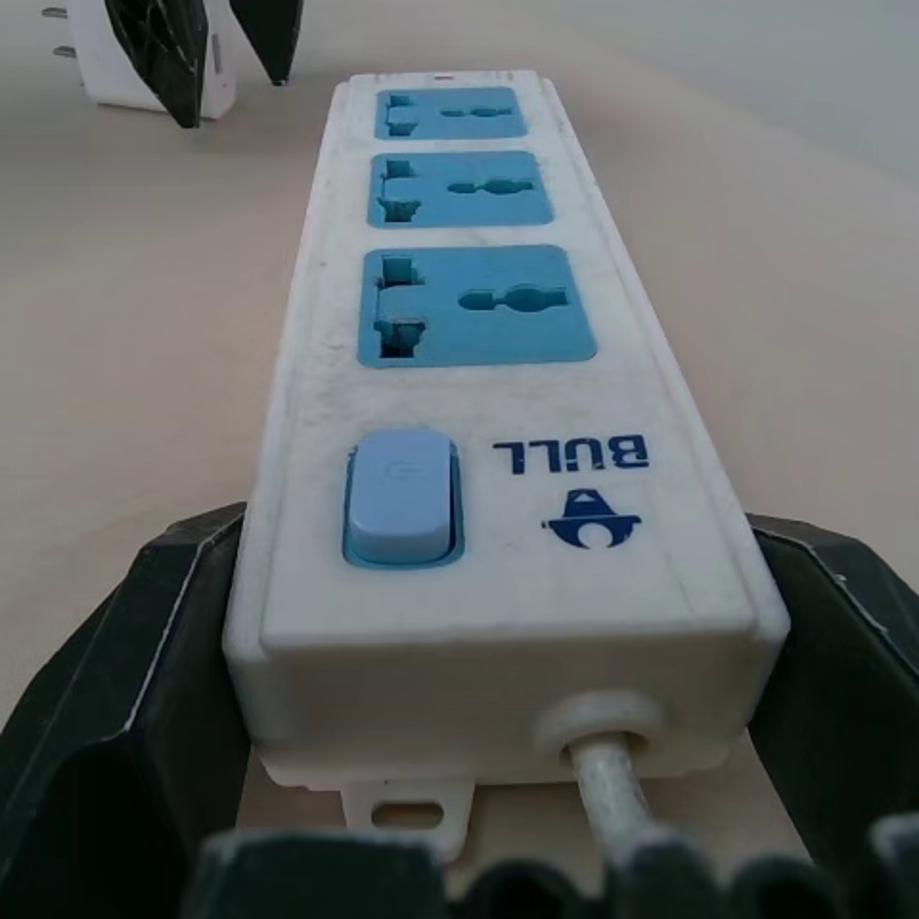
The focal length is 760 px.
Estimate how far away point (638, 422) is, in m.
0.088
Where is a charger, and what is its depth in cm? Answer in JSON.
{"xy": [504, 582], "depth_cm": 7.3}
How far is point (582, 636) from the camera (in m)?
0.069
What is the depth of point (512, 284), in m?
0.112
